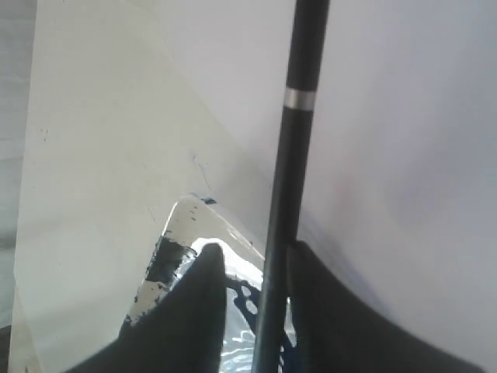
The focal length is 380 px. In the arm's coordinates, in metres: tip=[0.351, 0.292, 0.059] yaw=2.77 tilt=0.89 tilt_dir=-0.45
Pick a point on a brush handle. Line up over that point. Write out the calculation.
Brush handle: pixel (311, 12)
Going straight down, the gripper lands at: (277, 266)
Error right in the picture: about 0.003 m
Error up in the picture: about 0.078 m
Picture right, in the arm's axes = (cos(yaw), sin(yaw)) = (cos(2.77), sin(2.77)) = (-0.932, 0.363)
Picture up, in the arm's axes = (-sin(yaw), cos(yaw)) = (-0.363, -0.932)
Move = error right * picture right + error up * picture up = 0.003 * (-0.932, 0.363) + 0.078 * (-0.363, -0.932) = (-0.031, -0.072) m
New position = tip + move = (0.351, 0.292) + (-0.031, -0.072) = (0.320, 0.220) m
Length of the move = sqrt((-0.031)^2 + (-0.072)^2) = 0.078 m
Lined up already (within 0.02 m)? 0.078 >= 0.02, so no
